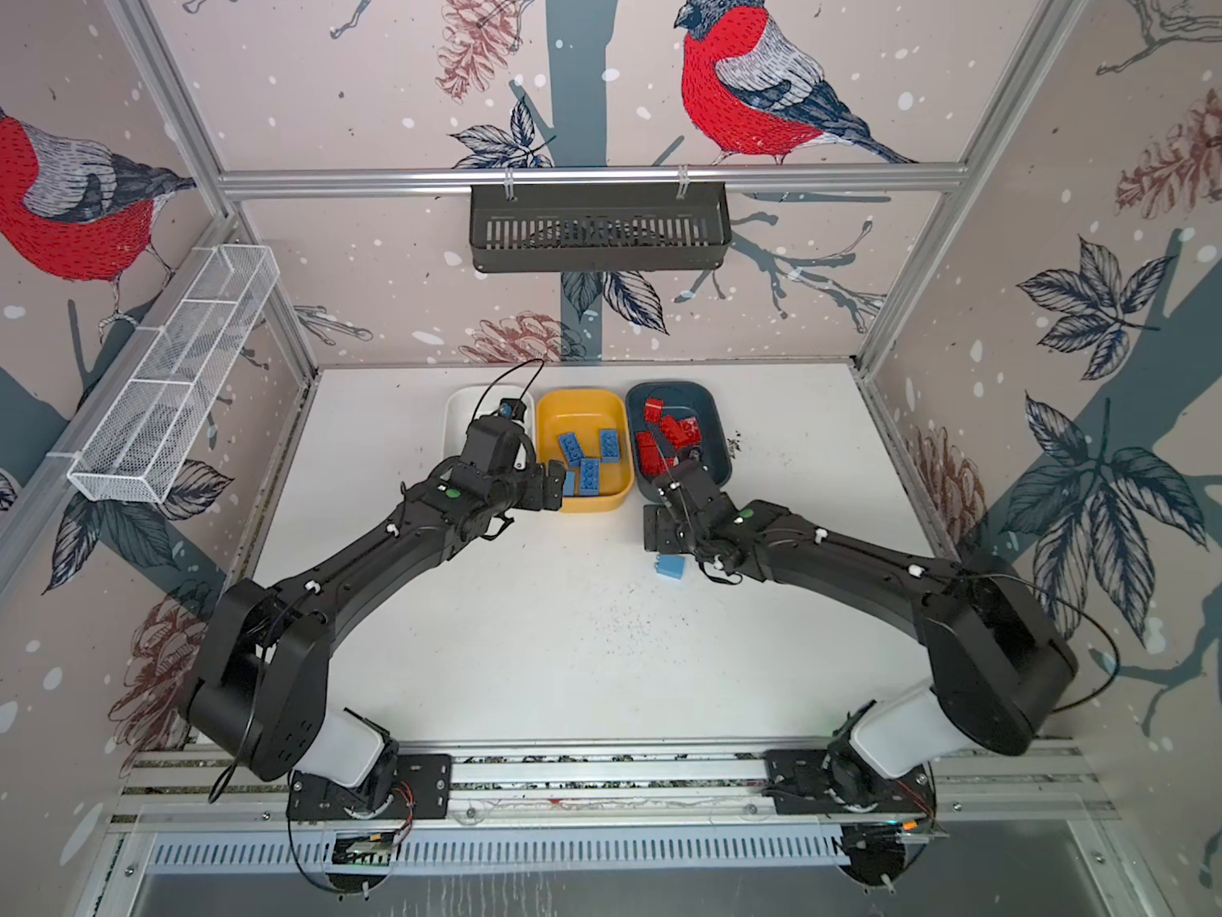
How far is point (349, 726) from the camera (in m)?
0.577
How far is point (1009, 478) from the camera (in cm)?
86.8
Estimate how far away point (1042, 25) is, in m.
0.779
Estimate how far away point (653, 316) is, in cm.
120.2
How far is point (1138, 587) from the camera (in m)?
0.673
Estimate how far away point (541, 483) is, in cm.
77.5
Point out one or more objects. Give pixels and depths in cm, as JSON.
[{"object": "white wire mesh basket", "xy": [132, 454], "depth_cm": 70.7}, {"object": "black wire shelf basket", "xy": [554, 228], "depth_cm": 108.1}]
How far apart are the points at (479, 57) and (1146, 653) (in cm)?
112.0
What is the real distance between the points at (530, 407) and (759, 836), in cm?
70.8
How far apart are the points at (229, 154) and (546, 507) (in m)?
0.747
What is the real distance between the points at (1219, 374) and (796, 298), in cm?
63.8
